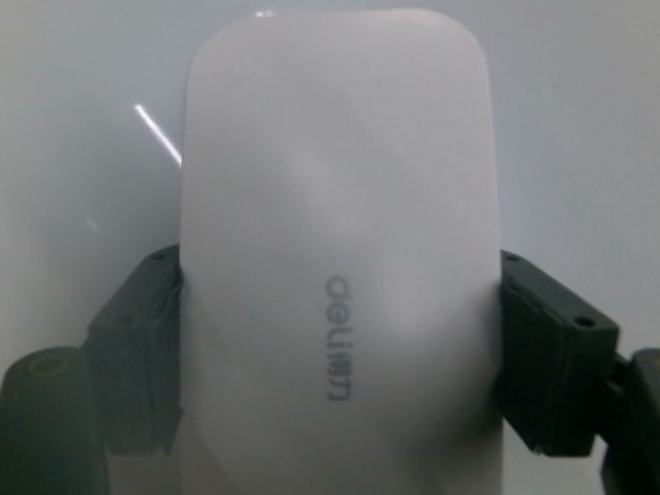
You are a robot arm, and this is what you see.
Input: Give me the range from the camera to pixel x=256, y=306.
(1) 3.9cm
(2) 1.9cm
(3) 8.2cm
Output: (3)
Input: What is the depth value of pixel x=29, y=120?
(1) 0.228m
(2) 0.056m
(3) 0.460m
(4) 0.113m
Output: (4)
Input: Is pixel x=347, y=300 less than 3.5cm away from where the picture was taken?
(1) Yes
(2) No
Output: (2)
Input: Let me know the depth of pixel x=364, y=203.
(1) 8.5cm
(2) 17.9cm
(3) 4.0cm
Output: (1)
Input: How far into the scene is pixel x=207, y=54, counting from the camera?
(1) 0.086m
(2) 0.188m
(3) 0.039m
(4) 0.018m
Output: (1)
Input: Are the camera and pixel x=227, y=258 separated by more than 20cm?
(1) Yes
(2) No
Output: (2)
